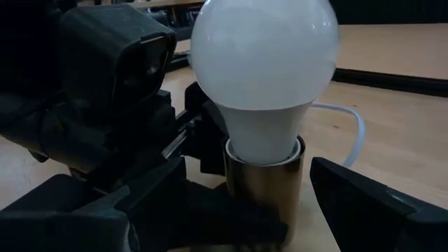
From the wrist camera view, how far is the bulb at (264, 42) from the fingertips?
~57 millimeters
